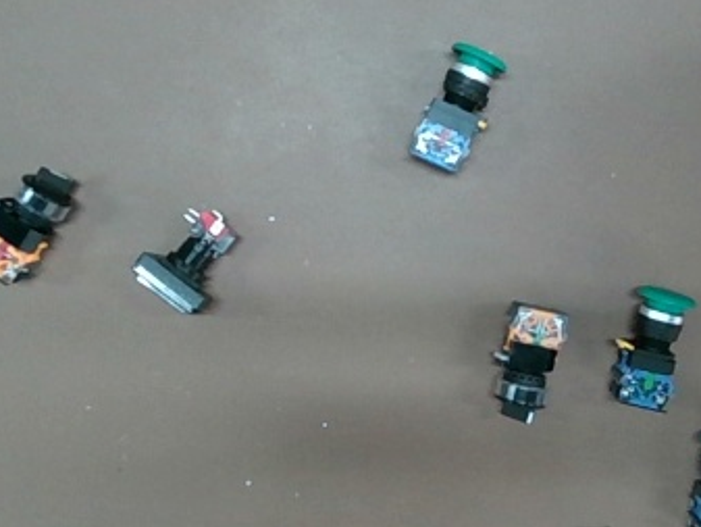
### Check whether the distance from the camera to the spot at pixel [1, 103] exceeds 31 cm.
yes

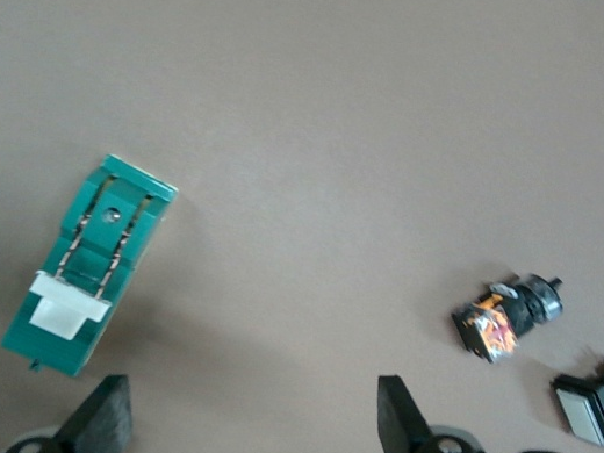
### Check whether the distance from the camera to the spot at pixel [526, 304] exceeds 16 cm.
yes

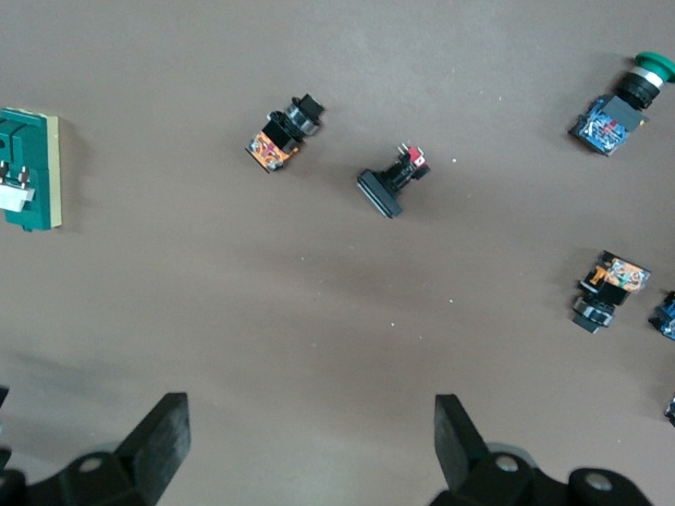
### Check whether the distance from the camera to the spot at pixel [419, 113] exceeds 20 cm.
yes

